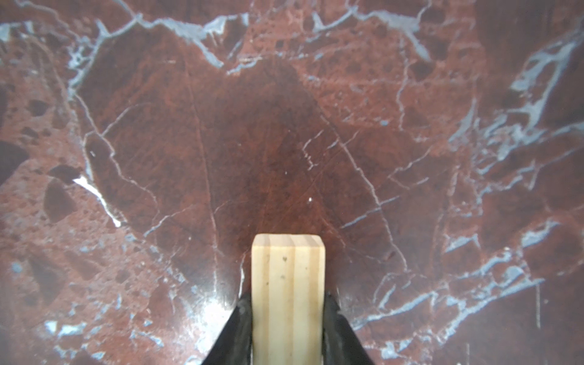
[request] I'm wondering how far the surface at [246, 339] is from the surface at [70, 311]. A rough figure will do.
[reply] 92 millimetres.
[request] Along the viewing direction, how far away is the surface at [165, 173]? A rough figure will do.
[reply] 92 millimetres.
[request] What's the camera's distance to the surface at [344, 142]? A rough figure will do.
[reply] 91 millimetres.
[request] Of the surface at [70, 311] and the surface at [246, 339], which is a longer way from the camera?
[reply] The surface at [70, 311].
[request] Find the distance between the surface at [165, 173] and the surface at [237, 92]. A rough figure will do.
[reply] 46 millimetres.
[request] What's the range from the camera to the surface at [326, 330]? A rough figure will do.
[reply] 78 millimetres.
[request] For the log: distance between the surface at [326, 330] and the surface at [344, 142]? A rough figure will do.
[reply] 71 millimetres.
